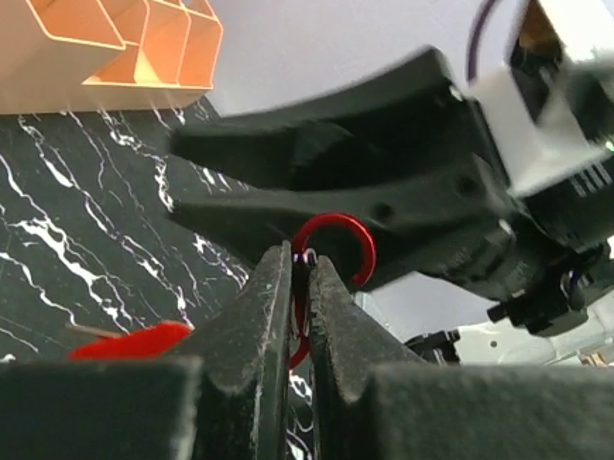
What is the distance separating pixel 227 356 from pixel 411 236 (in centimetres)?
14.6

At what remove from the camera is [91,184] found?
16.91 inches

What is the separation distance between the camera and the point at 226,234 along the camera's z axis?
8.79 inches

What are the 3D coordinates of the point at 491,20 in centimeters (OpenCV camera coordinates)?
(23.1, -26.2, 67.3)

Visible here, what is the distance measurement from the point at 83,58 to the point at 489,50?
20.17 inches

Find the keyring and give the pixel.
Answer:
(333, 219)

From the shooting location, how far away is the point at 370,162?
249mm

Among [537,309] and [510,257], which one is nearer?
[510,257]

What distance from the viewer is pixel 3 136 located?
0.372m

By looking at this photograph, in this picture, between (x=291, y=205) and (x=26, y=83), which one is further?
(x=26, y=83)

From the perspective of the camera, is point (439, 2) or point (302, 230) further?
point (439, 2)

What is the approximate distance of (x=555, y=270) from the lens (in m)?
0.312

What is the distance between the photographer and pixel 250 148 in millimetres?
235

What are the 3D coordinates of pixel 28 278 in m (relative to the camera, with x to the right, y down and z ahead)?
(-0.169, 0.029, 0.336)

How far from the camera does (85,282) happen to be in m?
0.376

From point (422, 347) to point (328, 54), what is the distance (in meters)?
0.390

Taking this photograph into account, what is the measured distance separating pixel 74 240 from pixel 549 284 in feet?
1.015

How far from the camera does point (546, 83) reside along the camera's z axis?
0.682ft
